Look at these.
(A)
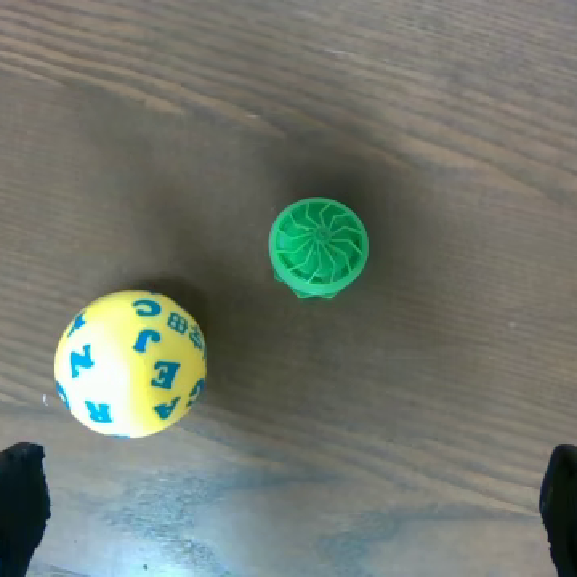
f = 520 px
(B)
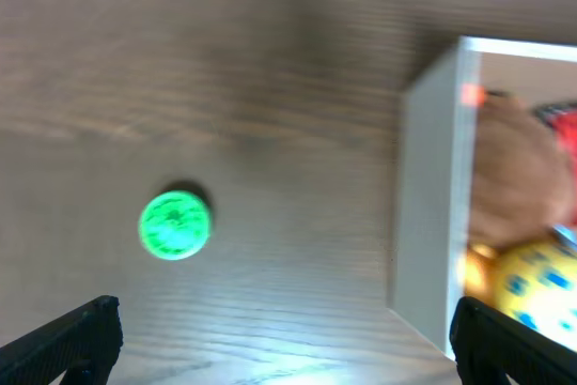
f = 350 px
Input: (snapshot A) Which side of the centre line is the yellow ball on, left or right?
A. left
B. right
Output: A.
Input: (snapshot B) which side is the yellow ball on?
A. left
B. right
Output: B.
